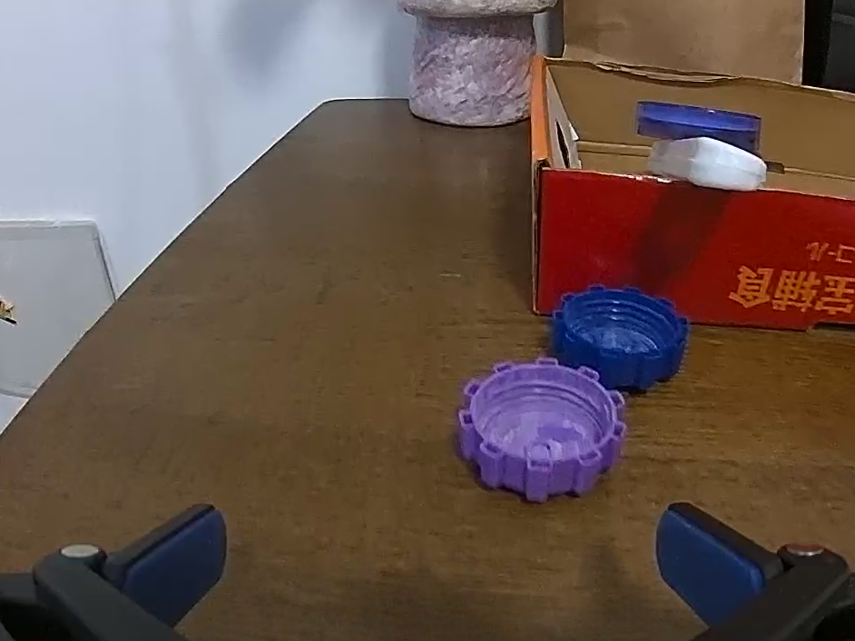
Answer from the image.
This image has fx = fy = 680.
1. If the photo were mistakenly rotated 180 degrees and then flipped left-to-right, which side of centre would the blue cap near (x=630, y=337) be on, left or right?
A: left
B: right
B: right
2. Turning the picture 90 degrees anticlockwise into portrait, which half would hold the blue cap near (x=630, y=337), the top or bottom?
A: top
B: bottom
A: top
